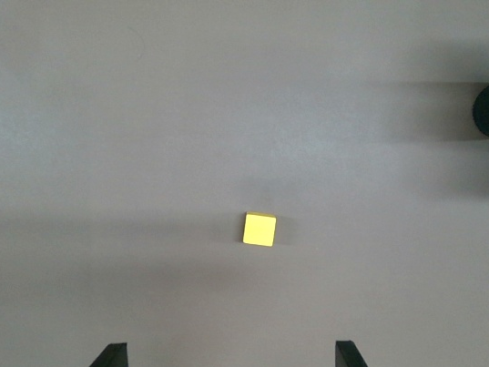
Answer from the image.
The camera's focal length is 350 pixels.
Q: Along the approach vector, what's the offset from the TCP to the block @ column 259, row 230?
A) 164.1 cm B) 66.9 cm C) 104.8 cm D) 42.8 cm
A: D
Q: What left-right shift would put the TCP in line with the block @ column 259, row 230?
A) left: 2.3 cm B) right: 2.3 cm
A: B
